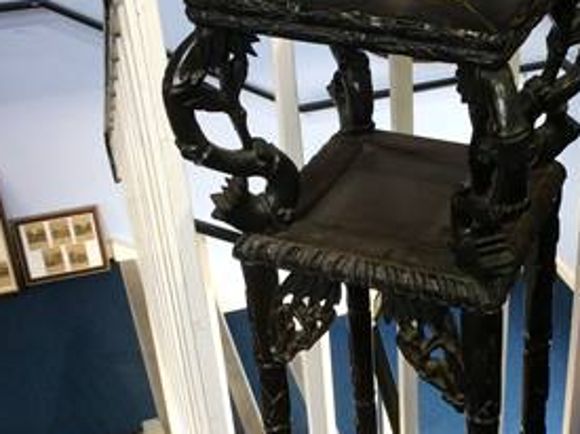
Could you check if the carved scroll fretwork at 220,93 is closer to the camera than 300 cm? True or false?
True
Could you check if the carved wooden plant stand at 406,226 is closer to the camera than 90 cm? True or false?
False
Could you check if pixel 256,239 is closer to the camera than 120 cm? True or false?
False
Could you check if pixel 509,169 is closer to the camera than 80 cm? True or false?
False
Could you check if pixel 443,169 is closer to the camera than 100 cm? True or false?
False
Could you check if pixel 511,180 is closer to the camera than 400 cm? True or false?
True
